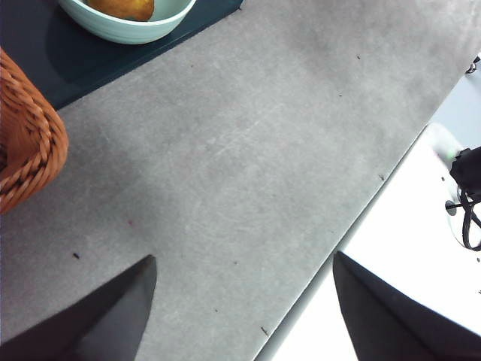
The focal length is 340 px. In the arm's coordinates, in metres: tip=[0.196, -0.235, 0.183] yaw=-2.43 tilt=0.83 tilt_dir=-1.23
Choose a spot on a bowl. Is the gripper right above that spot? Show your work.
Bowl: at (164, 22)
Where the gripper would land: (170, 296)
Gap right in the picture ≈ -0.033 m
Gap up in the picture ≈ 0.193 m
Picture right, in the arm's axes = (cos(yaw), sin(yaw)) = (cos(-2.43), sin(-2.43)) = (-0.757, -0.653)
Picture up, in the arm's axes = (-sin(yaw), cos(yaw)) = (0.653, -0.757)
Move = gap right * picture right + gap up * picture up = -0.033 * (-0.757, -0.653) + 0.193 * (0.653, -0.757) = (0.151, -0.125) m
Goal = tip + move = (0.196, -0.235) + (0.151, -0.125) = (0.347, -0.360) m
Length of the move = sqrt(0.151^2 + (-0.125)^2) = 0.196 m
Lined up (within 0.02 m)? 0.196 >= 0.02, so no
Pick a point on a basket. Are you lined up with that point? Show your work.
Basket: at (34, 139)
Where the gripper would land: (170, 296)
Gap right in the picture ≈ -0.098 m
Gap up in the picture ≈ 0.081 m
Picture right, in the arm's axes = (cos(yaw), sin(yaw)) = (cos(-2.43), sin(-2.43)) = (-0.757, -0.653)
Picture up, in the arm's axes = (-sin(yaw), cos(yaw)) = (0.653, -0.757)
Move = gap right * picture right + gap up * picture up = -0.098 * (-0.757, -0.653) + 0.081 * (0.653, -0.757) = (0.127, 0.003) m
Goal = tip + move = (0.196, -0.235) + (0.127, 0.003) = (0.323, -0.232) m
Length of the move = sqrt(0.127^2 + 0.003^2) = 0.127 m
Lined up (within 0.02 m)? 0.127 >= 0.02, so no
